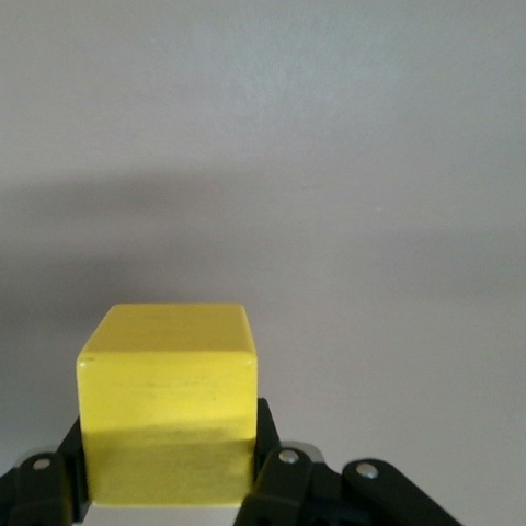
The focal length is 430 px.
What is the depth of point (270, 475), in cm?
10.7
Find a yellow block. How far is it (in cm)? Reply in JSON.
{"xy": [169, 372], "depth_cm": 11.4}
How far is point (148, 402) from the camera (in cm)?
11.5
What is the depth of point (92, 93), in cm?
30.2
